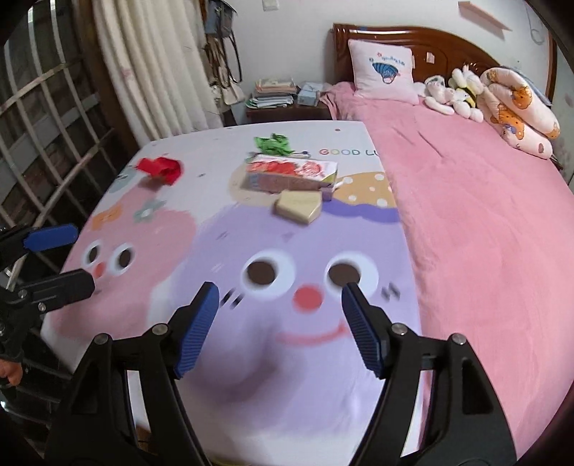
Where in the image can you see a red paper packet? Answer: 160,169
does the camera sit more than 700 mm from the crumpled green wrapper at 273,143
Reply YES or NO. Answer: NO
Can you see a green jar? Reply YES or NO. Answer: NO
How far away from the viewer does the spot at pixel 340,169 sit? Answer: 399 mm
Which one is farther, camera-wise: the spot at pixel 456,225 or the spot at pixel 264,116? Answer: The spot at pixel 264,116
